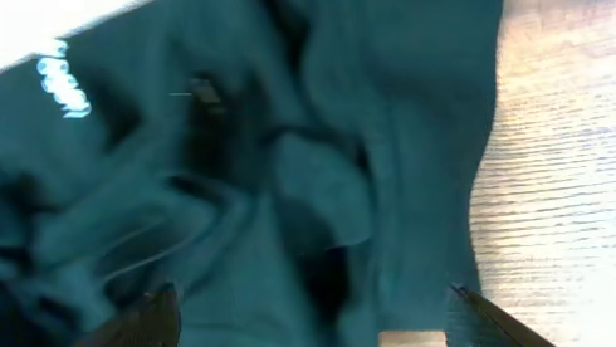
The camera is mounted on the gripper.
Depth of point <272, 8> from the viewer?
From the lens, point <272, 8> is about 0.188 metres away.
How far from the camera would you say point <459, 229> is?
The camera sees point <459, 229> at a depth of 0.187 metres.
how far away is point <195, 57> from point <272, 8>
The distance separating point <272, 8> and point <195, 57> is roughly 0.046 metres.
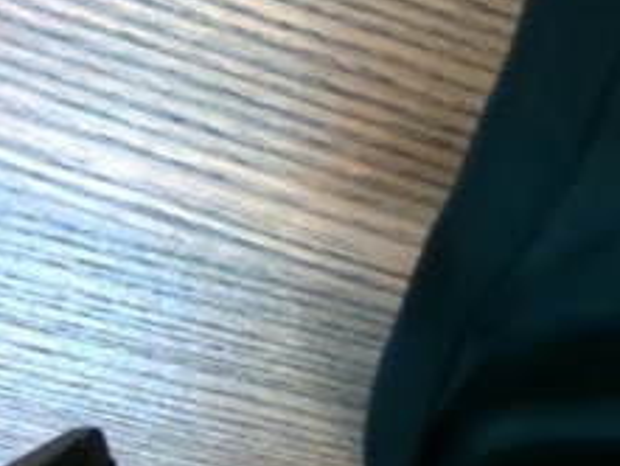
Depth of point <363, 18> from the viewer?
From the lens, point <363, 18> is about 0.120 metres away.
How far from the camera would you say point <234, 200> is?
The camera sees point <234, 200> at a depth of 0.135 metres.
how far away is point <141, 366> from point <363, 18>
The distance separating point <363, 18> and point <141, 366> is roughly 0.064 metres.
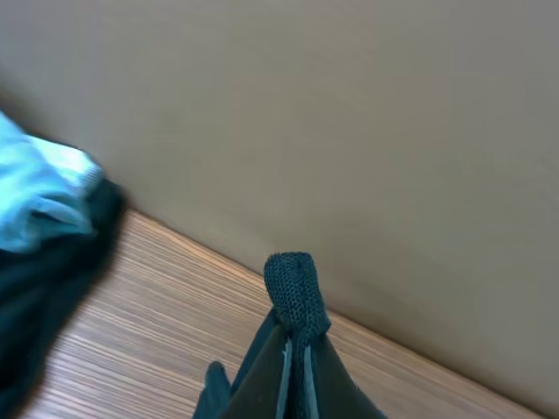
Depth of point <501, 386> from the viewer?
From the lens, point <501, 386> is about 0.335 metres away.
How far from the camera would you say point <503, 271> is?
The camera sees point <503, 271> at a depth of 0.233 metres.
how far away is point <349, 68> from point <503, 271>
The distance separating point <503, 271> and point <349, 68> is roughly 0.164 metres.
